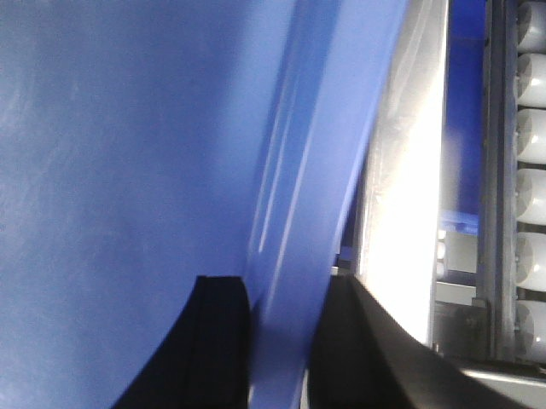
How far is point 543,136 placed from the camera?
0.233 m

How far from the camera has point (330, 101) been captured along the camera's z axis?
3.42 inches

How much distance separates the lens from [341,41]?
0.283 feet

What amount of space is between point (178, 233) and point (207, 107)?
54 mm

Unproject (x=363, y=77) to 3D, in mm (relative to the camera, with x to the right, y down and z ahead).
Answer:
(18, -23, 85)

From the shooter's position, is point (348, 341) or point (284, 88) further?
point (284, 88)

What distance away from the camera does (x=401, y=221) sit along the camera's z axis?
202 mm

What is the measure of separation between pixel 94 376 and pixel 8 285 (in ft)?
0.164

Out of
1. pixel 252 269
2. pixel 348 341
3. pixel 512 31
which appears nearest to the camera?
pixel 348 341

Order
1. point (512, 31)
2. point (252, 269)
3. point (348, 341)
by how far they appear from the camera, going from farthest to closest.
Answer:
point (512, 31), point (252, 269), point (348, 341)

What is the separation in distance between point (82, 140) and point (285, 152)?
8.6 cm

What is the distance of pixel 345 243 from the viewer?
19.7 centimetres

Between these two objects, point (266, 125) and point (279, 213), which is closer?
point (279, 213)

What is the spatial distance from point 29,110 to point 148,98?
0.156ft

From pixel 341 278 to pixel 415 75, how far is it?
14.8 cm

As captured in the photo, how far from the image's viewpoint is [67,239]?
0.170 metres

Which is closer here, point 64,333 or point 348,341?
point 348,341

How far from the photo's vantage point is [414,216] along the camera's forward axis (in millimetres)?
203

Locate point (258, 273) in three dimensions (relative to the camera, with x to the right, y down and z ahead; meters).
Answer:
(-0.004, 0.021, 0.103)

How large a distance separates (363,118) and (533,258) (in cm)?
18.8

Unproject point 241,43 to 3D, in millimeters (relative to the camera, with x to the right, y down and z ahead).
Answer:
(-14, -63, 180)

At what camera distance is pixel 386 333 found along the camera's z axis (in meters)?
0.080

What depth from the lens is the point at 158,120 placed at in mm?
176
